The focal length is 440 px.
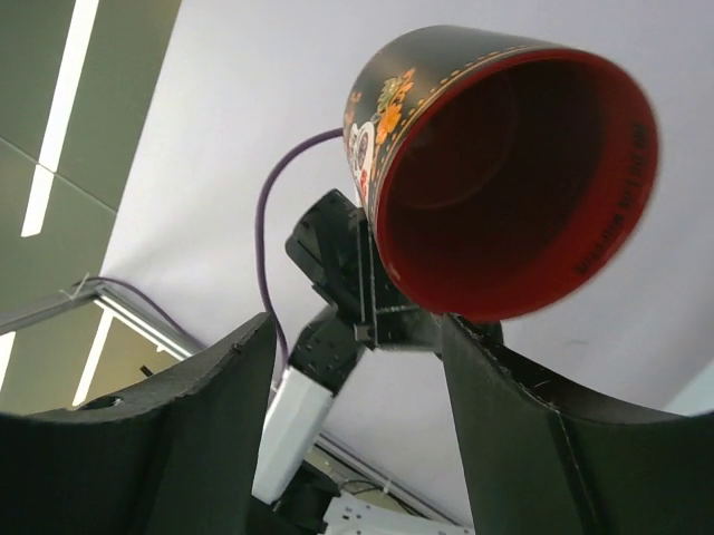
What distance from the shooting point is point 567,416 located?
0.063 meters

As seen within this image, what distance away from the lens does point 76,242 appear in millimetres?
1800

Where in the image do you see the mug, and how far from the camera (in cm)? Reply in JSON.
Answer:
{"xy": [508, 167], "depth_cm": 21.4}

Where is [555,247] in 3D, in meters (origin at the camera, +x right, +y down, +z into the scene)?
(0.082, -0.006, 0.179)

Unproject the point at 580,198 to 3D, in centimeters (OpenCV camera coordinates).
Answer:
(9.3, -2.7, 18.0)

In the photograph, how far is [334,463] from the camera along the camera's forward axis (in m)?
0.783

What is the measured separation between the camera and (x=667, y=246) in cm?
57.2

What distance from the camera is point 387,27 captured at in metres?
0.600

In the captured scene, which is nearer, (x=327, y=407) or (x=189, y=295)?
(x=327, y=407)

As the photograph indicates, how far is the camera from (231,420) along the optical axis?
0.319ft

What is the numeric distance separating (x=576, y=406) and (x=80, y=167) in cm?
202.8

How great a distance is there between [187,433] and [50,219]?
6.978ft

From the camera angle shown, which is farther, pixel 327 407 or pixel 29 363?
pixel 29 363

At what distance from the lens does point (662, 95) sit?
0.536 meters

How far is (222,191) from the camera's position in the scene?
2.404ft

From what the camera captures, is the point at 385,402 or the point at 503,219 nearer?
the point at 503,219

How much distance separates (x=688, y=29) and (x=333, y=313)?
1.788ft

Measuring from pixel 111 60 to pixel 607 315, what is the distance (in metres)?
1.736
